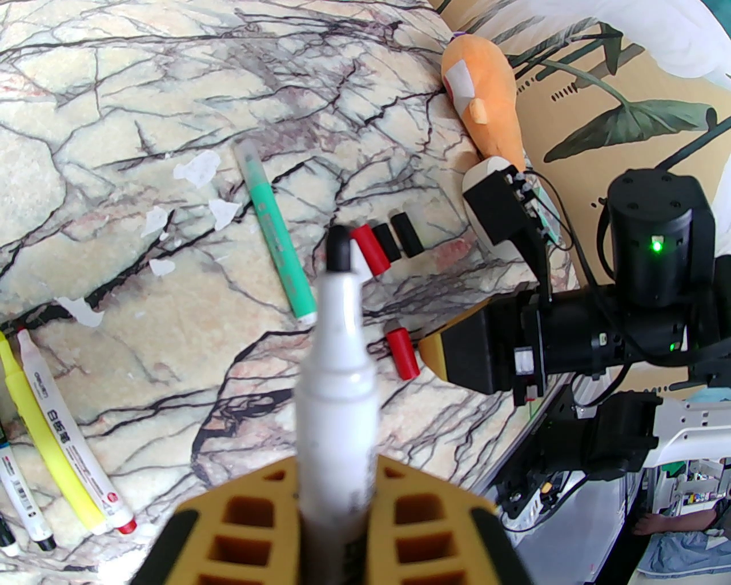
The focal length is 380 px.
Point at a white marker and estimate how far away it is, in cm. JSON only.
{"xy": [336, 393], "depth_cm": 5.4}
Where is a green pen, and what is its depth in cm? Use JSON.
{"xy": [295, 283], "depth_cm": 24.2}
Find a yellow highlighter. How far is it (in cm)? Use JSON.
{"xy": [92, 519], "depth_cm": 13.7}
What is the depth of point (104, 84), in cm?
21.1
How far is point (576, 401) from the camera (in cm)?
42.6
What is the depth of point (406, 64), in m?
0.41
